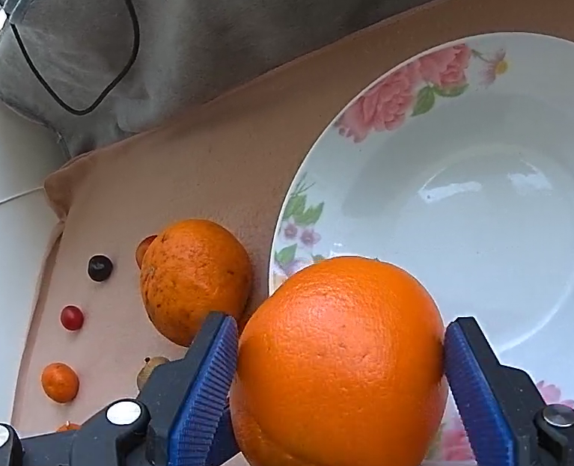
Q1. Distance of the spot at <364, 408> from the lens, in meters?
A1. 0.10 meters

Q2. For the spot at <474, 305> and the spot at <366, 131>, whose distance to the camera is larger?
A2. the spot at <366, 131>

Q3. is the spot at <544, 154> further away than 0.13 meters from cam
(Y/N)
A3. Y

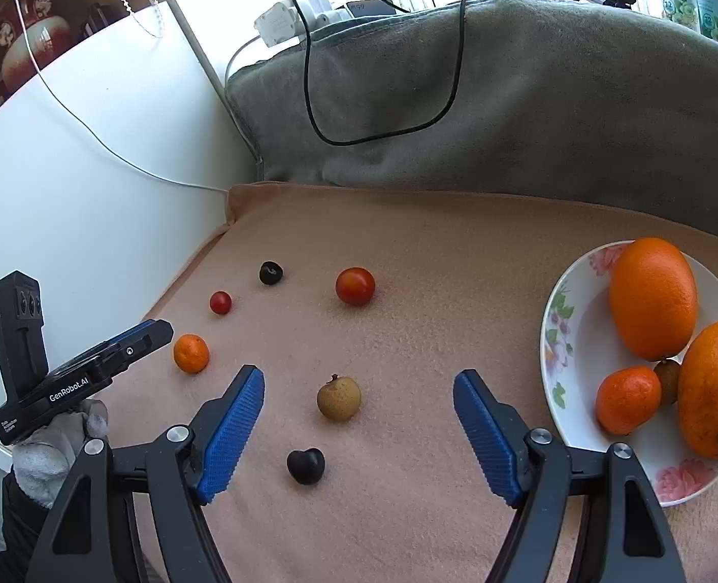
Q4. Distance of the spot at <486, 179> from the lens, in meters?
A4. 0.25 meters

Q5. For the spot at <296, 287> and the spot at <210, 135>, whose distance to the camera is larger?
A5. the spot at <210, 135>

Q6. is the spot at <305, 279> further away than 0.13 meters from cam
(Y/N)
A6. Y

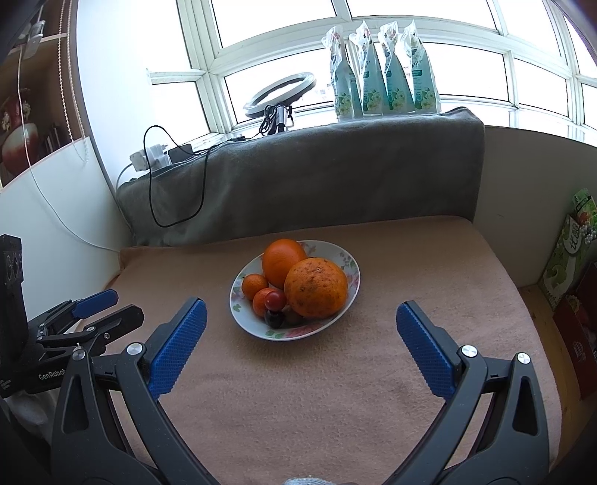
Q7. Distance of the spot at <215, 209> from the lens, in meters?
A7. 0.42 meters

Q8. For the spot at <280, 265> and the spot at <270, 385>, whose distance to the camera is larger?
A8. the spot at <280, 265>

Q9. is the spot at <238, 168> further away than 0.2 meters from cam
(Y/N)
A9. Y

